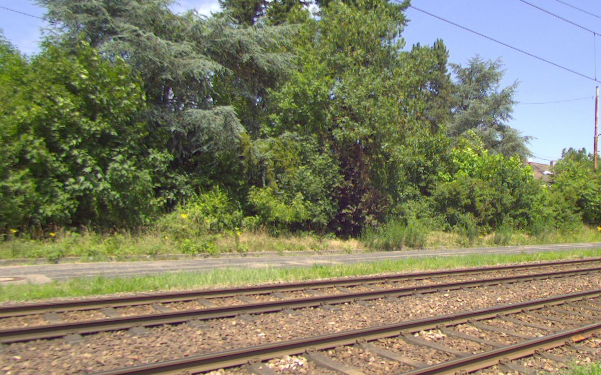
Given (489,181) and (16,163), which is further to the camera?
(489,181)

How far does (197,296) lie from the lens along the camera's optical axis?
8525mm

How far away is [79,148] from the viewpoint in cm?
1544

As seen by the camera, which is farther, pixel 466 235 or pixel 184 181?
pixel 466 235

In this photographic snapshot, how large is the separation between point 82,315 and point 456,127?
45.2m

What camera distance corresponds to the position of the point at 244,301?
8.53m

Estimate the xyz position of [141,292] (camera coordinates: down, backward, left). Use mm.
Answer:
(1726, -8853, 2684)

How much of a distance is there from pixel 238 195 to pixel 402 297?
38.4ft

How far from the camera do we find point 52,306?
7391 mm

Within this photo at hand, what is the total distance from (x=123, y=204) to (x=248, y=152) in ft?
15.8

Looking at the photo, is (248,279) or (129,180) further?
(129,180)

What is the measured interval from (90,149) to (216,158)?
4450mm

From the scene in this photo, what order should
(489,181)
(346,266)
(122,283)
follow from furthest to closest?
(489,181), (346,266), (122,283)

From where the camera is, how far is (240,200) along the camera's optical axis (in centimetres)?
1998

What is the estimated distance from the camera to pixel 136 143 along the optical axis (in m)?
17.8

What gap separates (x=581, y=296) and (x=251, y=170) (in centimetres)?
1296

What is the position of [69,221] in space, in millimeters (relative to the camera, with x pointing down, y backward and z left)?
(1014, -15806, 6788)

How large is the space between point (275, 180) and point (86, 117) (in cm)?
670

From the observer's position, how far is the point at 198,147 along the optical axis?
59.7 ft

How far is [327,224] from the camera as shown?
21087mm

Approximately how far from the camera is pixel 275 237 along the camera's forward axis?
19.1 metres

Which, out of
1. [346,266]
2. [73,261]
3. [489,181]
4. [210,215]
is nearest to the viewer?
[346,266]

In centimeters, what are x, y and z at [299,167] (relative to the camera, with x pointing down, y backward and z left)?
(-76, -2041, 1)
